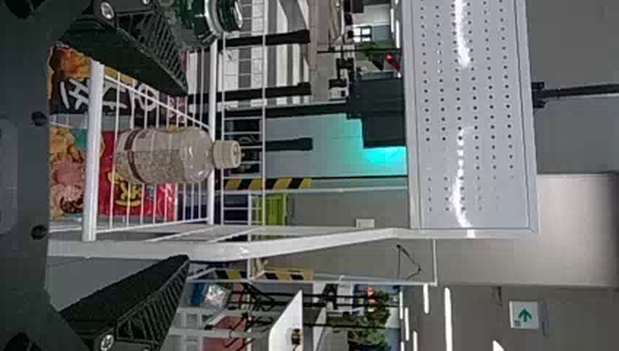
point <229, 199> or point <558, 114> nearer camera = Point <229, 199>.
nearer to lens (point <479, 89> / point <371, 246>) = Point <479, 89>.
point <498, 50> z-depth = 0.51 meters.
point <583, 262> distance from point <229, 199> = 2.21 meters.
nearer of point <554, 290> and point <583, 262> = Point <583, 262>.
